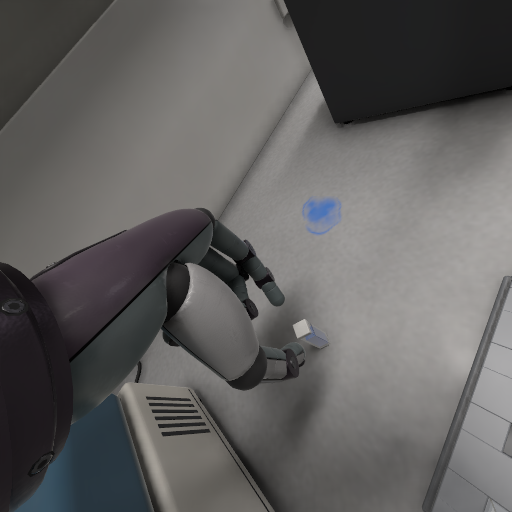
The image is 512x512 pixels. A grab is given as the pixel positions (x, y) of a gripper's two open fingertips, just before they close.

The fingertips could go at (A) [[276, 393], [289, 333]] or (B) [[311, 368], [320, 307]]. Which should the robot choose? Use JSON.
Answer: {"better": "B", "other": "misses"}

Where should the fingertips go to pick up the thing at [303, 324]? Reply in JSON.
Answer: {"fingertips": [[299, 345], [331, 327]]}

